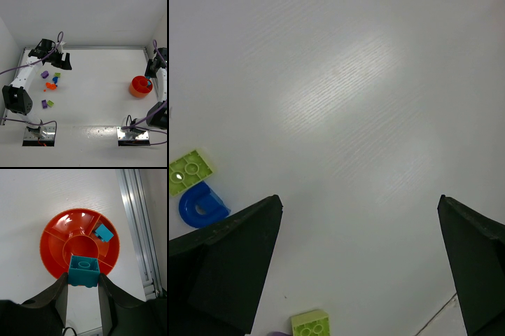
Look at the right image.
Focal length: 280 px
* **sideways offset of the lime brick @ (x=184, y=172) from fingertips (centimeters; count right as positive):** -19.1
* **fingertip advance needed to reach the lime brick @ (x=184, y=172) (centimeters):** 10.3
